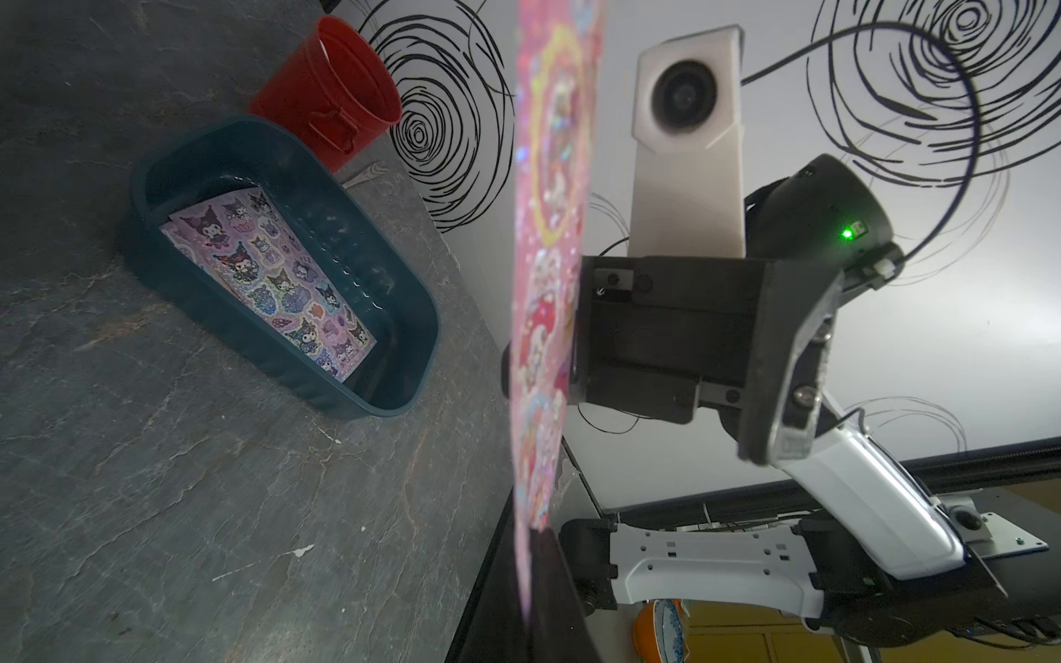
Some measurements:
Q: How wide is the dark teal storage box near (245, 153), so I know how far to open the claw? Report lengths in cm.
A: 16.9
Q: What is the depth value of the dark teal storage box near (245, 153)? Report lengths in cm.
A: 31.5
